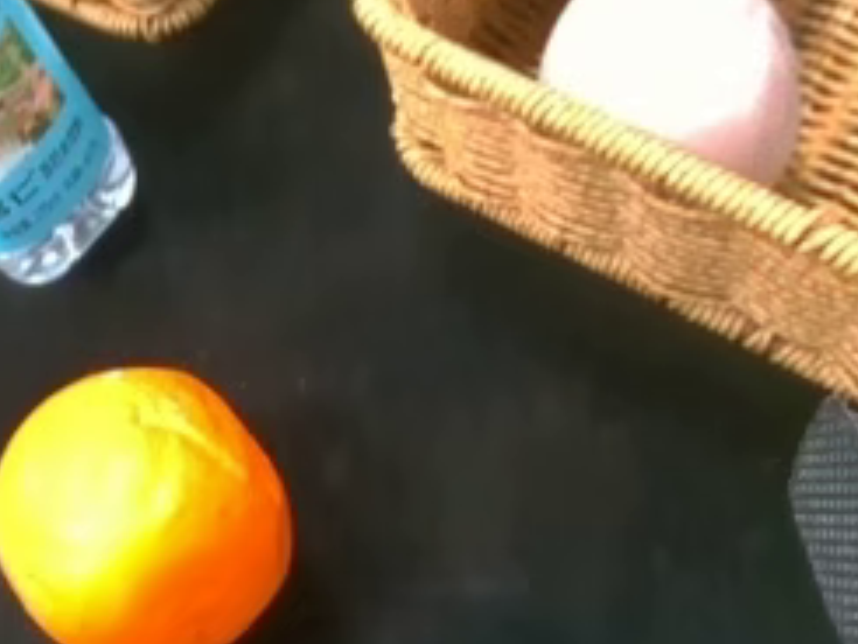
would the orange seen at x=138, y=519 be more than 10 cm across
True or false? False.
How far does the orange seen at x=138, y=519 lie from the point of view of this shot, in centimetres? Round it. 26 cm.
